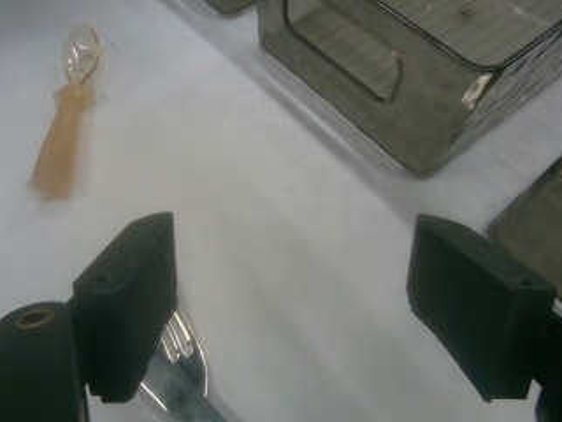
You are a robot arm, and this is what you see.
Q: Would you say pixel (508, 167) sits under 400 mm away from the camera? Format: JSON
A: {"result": true}
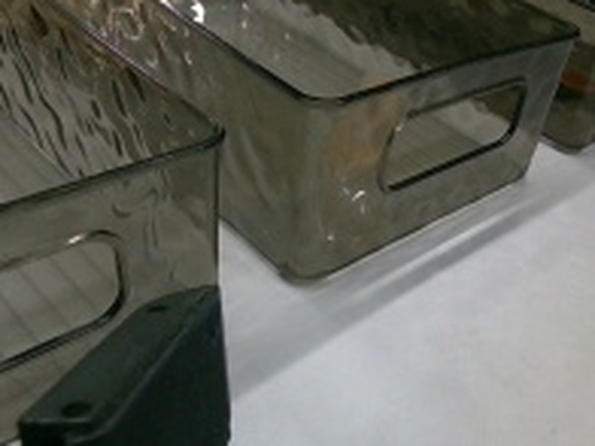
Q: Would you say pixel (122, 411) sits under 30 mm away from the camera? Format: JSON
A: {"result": false}
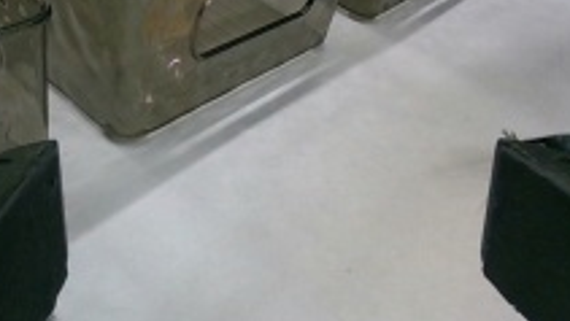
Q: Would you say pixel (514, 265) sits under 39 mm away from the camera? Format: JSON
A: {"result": false}
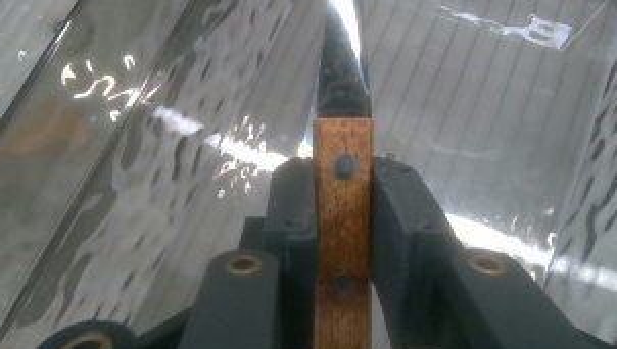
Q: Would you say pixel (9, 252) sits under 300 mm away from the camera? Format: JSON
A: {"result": true}
